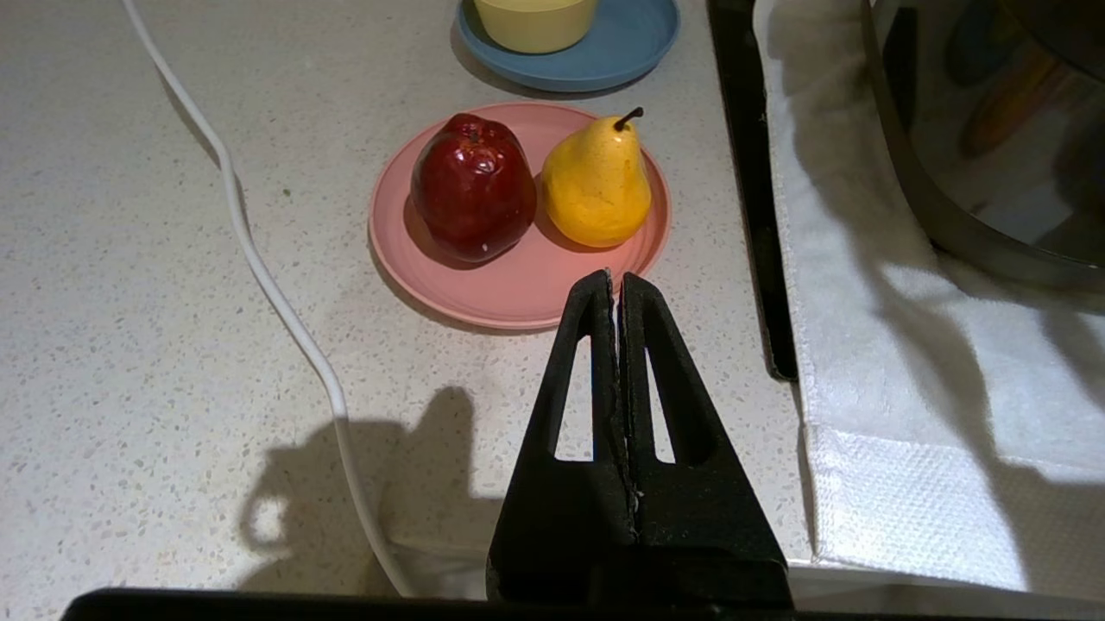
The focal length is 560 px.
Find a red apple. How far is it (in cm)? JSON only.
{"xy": [473, 192], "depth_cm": 31.7}
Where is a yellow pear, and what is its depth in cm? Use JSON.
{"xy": [592, 173], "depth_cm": 33.1}
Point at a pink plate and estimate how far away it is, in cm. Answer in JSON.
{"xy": [504, 294], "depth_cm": 35.9}
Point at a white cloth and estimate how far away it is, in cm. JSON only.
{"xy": [953, 363], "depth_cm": 33.2}
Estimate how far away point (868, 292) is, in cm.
35.7
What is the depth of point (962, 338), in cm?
33.9
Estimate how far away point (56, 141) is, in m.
0.435
